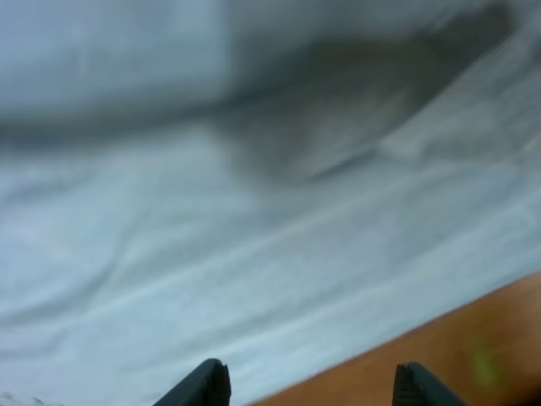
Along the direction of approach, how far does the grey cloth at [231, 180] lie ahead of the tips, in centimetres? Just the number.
7.2
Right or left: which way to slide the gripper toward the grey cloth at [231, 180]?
left
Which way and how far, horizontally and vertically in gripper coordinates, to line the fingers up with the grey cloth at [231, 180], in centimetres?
2.8 left, 2.5 up
